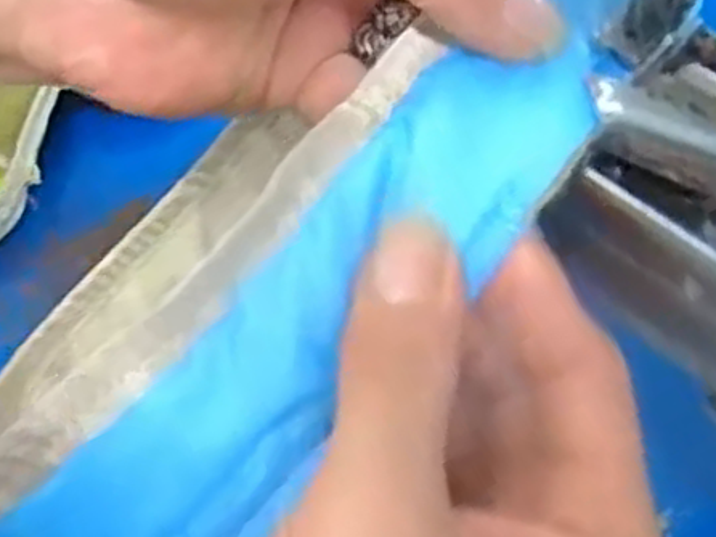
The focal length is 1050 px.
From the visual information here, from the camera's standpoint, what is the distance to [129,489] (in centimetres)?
20.0

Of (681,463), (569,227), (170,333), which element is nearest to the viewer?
(170,333)

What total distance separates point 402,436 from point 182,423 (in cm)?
4.1

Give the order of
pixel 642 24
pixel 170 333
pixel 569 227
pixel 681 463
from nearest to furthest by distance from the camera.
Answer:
1. pixel 170 333
2. pixel 642 24
3. pixel 569 227
4. pixel 681 463

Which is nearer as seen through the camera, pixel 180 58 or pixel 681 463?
pixel 180 58

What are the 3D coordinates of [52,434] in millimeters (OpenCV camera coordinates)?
(-57, 31, 198)

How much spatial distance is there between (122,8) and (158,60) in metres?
0.014

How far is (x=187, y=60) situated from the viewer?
24.2 cm

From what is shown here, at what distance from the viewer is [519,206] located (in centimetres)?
22.0

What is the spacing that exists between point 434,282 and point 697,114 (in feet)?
0.209

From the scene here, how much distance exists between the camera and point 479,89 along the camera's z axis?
23.1 centimetres

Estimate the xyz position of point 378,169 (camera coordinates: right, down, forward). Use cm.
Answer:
(0.4, -2.1, 22.5)

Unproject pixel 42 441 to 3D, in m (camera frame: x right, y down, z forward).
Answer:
(-0.059, 0.032, 0.200)

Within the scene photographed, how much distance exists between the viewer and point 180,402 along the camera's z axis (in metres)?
0.196

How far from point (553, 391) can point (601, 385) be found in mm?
10

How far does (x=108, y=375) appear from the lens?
0.638 ft

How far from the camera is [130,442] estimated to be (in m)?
0.196

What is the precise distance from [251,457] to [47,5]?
4.16 inches

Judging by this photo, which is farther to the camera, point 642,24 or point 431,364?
point 642,24

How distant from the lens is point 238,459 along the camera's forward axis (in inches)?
7.90

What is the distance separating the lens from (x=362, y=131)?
0.748ft

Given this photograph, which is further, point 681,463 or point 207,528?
point 681,463
